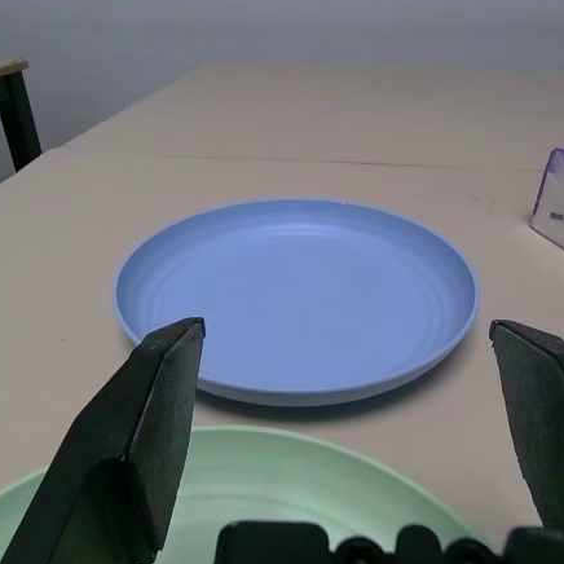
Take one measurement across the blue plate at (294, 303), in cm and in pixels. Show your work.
True size ≈ 17.5 cm
Opposite edges: (115, 303), (477, 303)
Size in pixels = 477 - 115 = 362 px
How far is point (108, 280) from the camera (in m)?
0.310
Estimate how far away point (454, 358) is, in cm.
24.5
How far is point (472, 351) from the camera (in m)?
0.251
